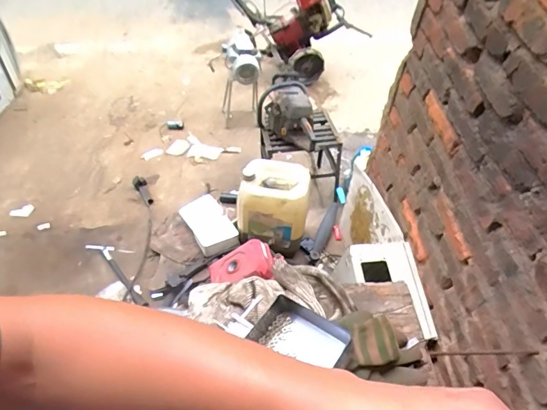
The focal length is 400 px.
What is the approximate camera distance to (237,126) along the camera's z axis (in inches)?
101.28

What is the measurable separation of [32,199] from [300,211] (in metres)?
1.753

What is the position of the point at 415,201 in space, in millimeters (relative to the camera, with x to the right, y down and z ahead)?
(440, -10, 1229)

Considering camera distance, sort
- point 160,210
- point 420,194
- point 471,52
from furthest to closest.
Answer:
point 160,210 → point 420,194 → point 471,52

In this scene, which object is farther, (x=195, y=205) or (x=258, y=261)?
(x=195, y=205)

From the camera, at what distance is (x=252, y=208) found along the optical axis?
1529 millimetres

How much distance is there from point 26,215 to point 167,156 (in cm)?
81.2

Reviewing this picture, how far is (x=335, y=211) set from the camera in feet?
6.092

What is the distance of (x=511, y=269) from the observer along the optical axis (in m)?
0.797

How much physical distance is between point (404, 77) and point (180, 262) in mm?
1115

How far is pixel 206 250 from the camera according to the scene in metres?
1.629

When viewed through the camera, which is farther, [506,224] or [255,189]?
[255,189]

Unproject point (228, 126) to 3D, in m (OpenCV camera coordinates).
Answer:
(-0.292, -0.509, 2.573)

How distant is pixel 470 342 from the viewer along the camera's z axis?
0.932 meters

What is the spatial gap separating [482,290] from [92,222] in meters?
1.808

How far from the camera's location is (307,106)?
1.742 metres

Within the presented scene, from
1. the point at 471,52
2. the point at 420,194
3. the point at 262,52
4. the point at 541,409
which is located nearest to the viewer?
the point at 541,409

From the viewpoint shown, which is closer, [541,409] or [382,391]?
[382,391]

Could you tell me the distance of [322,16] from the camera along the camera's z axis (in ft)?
8.063

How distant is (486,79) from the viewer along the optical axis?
33.99 inches

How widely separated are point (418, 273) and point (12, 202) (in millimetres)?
2334

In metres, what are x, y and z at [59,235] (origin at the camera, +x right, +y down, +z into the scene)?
(-1.022, 0.148, 1.889)

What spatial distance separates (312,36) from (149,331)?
2623 millimetres
